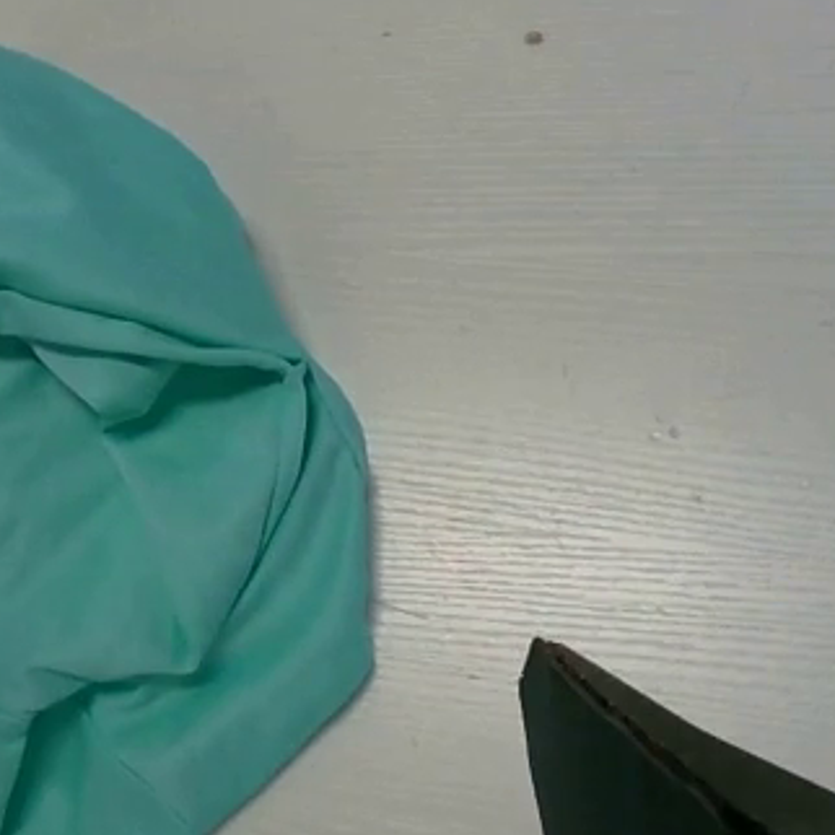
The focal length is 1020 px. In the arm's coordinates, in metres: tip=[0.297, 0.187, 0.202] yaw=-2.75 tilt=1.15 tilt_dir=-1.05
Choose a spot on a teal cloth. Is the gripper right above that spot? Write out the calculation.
Teal cloth: at (58, 421)
Where the gripper would land: (438, 742)
Gap right in the image ≈ -0.122 m
Gap up in the image ≈ 0.108 m
Image right, in the arm's axes = (cos(yaw), sin(yaw)) = (cos(-2.75), sin(-2.75)) = (-0.924, -0.382)
Image up, in the arm's axes = (-sin(yaw), cos(yaw)) = (0.382, -0.924)
Move = gap right * image right + gap up * image up = -0.122 * (-0.924, -0.382) + 0.108 * (0.382, -0.924) = (0.154, -0.053) m
Goal = tip + move = (0.297, 0.187) + (0.154, -0.053) = (0.451, 0.134) m
Distance to move = sqrt(0.154^2 + (-0.053)^2) = 0.163 m
Lined up (within 0.02 m)? 0.163 >= 0.02, so no
